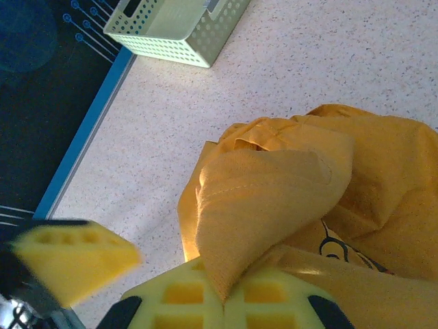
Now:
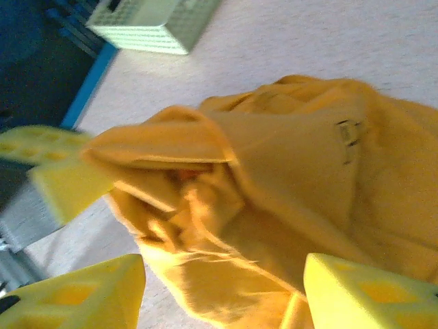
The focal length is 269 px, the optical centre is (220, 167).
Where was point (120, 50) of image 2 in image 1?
[137, 56]
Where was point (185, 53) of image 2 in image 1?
[207, 66]
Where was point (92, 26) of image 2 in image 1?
[107, 33]
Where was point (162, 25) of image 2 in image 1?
[183, 39]
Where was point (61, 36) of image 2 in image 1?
[77, 42]
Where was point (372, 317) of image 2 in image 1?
on the gripper
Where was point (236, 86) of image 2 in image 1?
[264, 109]
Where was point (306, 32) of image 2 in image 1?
[345, 51]
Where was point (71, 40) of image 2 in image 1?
[86, 46]
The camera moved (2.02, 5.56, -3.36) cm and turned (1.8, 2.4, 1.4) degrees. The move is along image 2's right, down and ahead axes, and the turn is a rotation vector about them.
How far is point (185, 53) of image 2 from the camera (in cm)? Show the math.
In image 1: (207, 66)
Lens distortion: small
Corrected for the turn = (207, 66) rotated by (-1.8, -2.4, -1.4) degrees = (194, 76)
Parallax in y = 76 − 53 = 23 px
Pixels from centre = 76 − 167 = -91 px
Depth = (focal length × move down − pixels from centre × move ahead) ÷ parallax = (269 × 5.56 − (-91) × (-3.36)) ÷ 23 = (1495.64 − 305.76) ÷ 23 = 1189.88 ÷ 23 = 51.7 cm
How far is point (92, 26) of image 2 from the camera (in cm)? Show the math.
In image 1: (107, 33)
Lens distortion: small
Corrected for the turn = (107, 33) rotated by (-1.8, -2.4, -1.4) degrees = (92, 44)
Parallax in y = 44 − 26 = 18 px
Pixels from centre = 44 − 167 = -123 px
Depth = (focal length × move down − pixels from centre × move ahead) ÷ parallax = (269 × 5.56 − (-123) × (-3.36)) ÷ 18 = (1495.64 − 413.28) ÷ 18 = 1082.36 ÷ 18 = 60.1 cm
